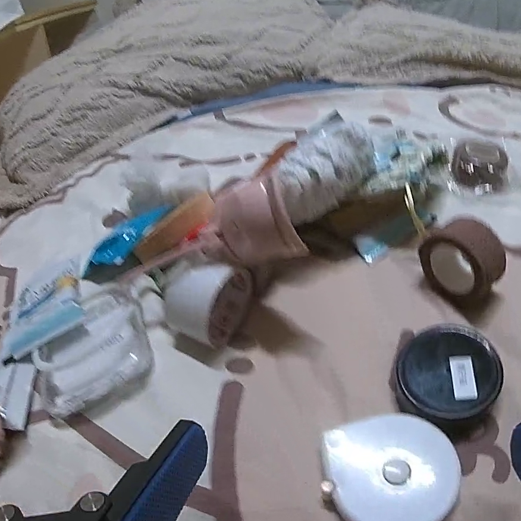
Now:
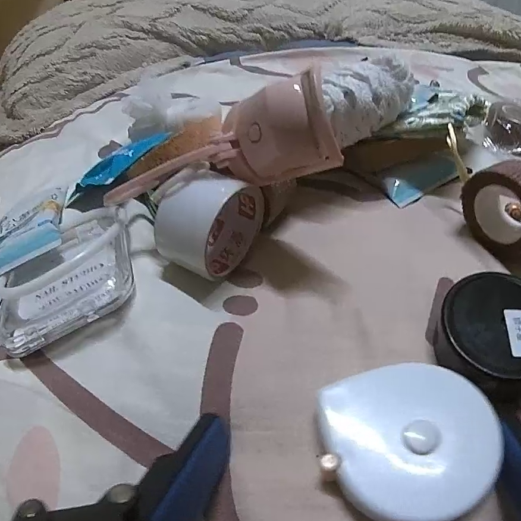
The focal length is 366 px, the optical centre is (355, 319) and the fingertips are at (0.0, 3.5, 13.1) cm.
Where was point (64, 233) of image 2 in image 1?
[85, 308]
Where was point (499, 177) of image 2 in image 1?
[448, 239]
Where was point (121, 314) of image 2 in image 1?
[144, 380]
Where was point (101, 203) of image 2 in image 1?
[114, 278]
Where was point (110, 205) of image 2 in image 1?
[122, 283]
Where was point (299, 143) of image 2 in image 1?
[270, 238]
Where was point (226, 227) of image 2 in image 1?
[221, 300]
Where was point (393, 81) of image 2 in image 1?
[353, 152]
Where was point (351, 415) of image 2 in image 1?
[343, 451]
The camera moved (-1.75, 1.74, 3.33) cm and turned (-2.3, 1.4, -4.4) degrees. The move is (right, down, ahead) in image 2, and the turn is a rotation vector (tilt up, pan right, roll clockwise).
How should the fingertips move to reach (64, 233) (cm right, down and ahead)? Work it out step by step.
In image 1: (85, 308)
Lens distortion: too large to triangulate
Depth by eye ≈ 15.1 cm
Right of the camera ≈ -16.1 cm
Down from the camera ≈ -4.8 cm
From the fingertips = (right, down, depth) - fingertips = (-16.1, -4.8, 15.1) - (0.0, 3.5, 13.1) = (-16.1, -8.3, 2.0) cm
Is that point where the fingertips would close? no
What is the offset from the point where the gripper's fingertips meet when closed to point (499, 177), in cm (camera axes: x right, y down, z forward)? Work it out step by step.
In image 1: (448, 239)
Lens distortion: too large to triangulate
Depth by eye ≈ 14.0 cm
Right of the camera ≈ 6.2 cm
Down from the camera ≈ -6.1 cm
From the fingertips = (right, down, depth) - fingertips = (6.2, -6.1, 14.0) - (0.0, 3.5, 13.1) = (6.2, -9.6, 0.9) cm
Is that point where the fingertips would close? no
